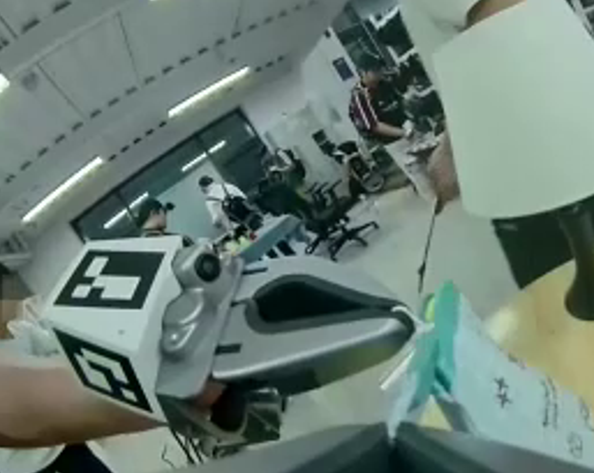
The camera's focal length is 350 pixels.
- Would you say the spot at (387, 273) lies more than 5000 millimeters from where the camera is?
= no
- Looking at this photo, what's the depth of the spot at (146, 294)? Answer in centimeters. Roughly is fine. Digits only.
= 19
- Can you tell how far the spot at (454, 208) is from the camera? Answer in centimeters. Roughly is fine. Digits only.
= 290
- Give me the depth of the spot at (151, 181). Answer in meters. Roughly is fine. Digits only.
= 5.07
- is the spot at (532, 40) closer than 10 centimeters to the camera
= no
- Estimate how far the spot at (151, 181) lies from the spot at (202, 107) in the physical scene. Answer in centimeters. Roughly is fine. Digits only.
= 128
